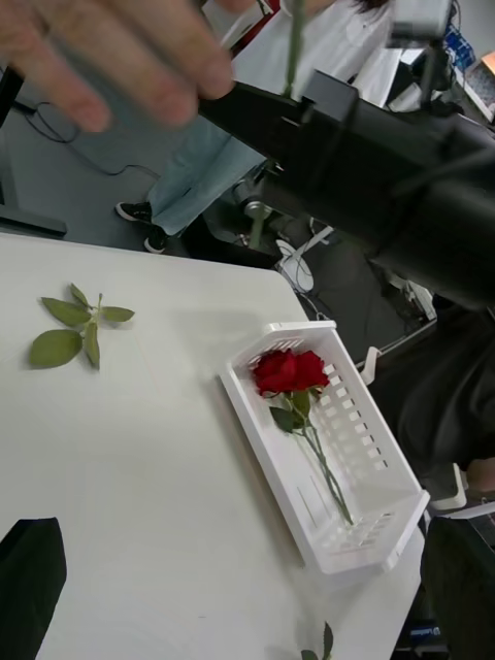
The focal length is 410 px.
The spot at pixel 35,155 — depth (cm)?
168.1 cm
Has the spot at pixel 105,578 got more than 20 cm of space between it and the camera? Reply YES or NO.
YES
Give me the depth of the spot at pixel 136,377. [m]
0.523 m
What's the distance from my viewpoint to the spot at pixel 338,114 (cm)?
17.4 cm
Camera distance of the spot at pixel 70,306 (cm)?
50.0 cm
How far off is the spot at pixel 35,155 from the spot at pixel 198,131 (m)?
0.701 m
